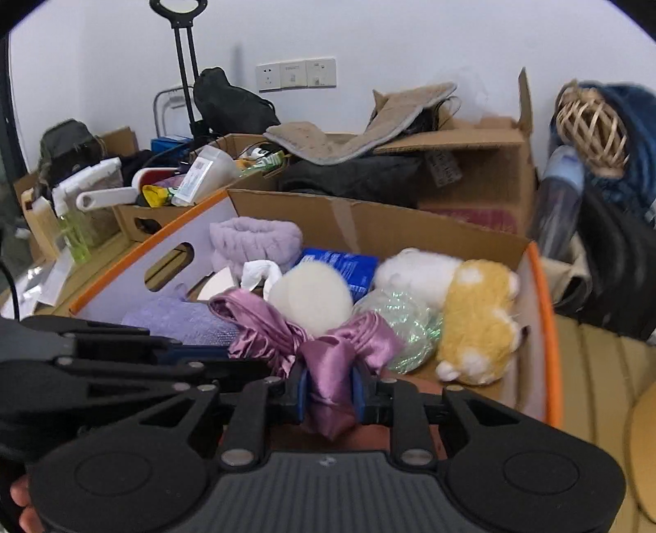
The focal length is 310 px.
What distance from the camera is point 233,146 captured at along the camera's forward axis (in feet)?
1.817

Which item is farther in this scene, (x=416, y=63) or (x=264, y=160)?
(x=416, y=63)

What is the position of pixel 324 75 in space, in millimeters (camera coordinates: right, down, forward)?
(-11, -604, 675)

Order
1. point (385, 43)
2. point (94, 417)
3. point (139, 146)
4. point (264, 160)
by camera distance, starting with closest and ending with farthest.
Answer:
1. point (94, 417)
2. point (264, 160)
3. point (385, 43)
4. point (139, 146)

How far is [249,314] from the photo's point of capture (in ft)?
0.535

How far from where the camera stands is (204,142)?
627 mm

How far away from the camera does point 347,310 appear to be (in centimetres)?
21.7

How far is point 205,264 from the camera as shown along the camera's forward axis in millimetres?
305

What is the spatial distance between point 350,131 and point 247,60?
409 mm

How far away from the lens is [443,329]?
0.652 ft

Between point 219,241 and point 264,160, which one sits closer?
point 219,241

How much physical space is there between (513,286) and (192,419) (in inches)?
8.61

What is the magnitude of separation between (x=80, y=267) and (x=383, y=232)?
0.454 meters

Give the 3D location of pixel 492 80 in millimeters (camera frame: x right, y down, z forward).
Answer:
(391, -515, 514)

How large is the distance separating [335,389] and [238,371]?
0.054 metres

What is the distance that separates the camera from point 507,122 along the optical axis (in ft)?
1.603

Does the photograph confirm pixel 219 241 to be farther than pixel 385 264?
Yes

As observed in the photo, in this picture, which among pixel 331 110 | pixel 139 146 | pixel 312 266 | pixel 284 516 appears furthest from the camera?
pixel 139 146

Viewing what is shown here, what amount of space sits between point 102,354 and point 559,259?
1.467 ft

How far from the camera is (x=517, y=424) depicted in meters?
0.061

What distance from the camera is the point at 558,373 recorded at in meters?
0.122

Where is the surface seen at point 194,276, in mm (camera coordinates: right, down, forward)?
(-139, -21, 295)

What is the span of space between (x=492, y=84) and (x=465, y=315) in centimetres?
68.5
